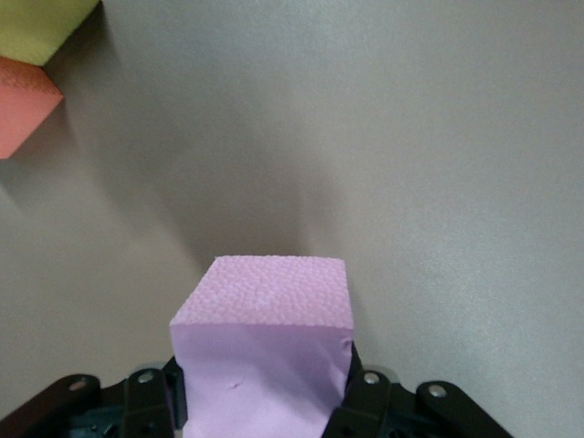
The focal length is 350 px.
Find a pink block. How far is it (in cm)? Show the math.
Pixel: (262, 330)
Edges: (173, 347), (350, 347)
Span in pixels = 350 - 173 = 177 px
Physical span ≈ 6.1 cm
Distance = focal length · physical span / span in pixels = 350 · 6.1 / 177 = 12.1 cm
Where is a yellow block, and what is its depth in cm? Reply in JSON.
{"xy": [35, 26], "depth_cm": 19.4}
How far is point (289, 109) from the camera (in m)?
0.206
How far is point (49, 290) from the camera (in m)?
0.251
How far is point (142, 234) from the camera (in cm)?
23.3
